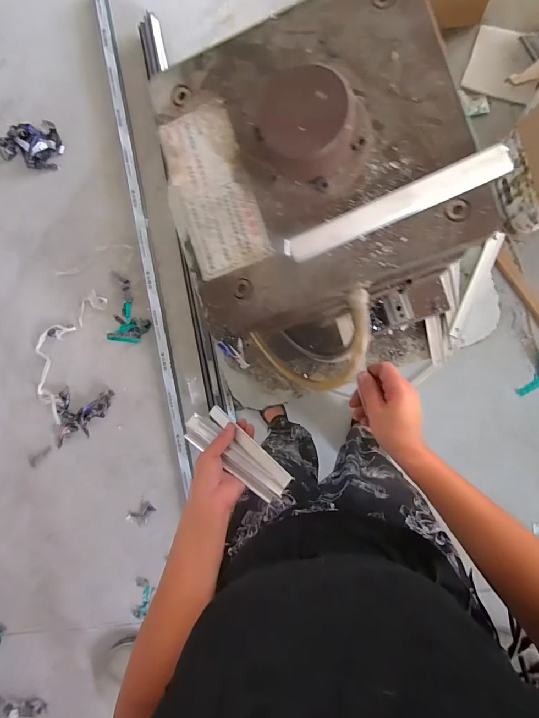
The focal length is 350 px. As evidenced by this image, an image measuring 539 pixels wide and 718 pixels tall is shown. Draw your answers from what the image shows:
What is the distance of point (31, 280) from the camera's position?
64.66 inches

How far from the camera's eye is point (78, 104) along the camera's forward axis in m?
1.560

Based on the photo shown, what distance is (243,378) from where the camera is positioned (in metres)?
0.570

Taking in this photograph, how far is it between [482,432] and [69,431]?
1.739 metres

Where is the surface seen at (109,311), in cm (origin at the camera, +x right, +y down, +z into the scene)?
(-72.7, -21.6, 160.3)

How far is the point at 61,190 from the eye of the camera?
159.6cm

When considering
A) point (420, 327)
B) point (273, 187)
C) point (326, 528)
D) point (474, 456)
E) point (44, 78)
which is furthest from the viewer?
point (44, 78)

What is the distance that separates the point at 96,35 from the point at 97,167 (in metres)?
0.514

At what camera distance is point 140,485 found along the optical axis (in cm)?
157.5

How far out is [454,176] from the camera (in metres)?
0.253

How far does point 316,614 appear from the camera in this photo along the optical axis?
27.9 cm

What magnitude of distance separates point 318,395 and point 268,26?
1.118m

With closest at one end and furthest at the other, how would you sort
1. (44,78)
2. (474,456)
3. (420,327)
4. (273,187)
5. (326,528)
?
(273,187) → (326,528) → (420,327) → (474,456) → (44,78)

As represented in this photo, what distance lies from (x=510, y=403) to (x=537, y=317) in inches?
12.87

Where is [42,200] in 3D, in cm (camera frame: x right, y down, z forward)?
(-102.7, -71.6, 160.1)

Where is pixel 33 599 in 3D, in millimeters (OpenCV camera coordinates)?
(-1182, 1204, 1770)

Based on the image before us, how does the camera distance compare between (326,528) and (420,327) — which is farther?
(420,327)

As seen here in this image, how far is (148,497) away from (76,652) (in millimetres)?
821

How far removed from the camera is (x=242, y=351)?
0.563m

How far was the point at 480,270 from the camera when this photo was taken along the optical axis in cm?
49.6

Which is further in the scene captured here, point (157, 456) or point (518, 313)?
point (157, 456)

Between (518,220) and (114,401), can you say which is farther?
(114,401)

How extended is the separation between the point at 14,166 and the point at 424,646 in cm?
215.1
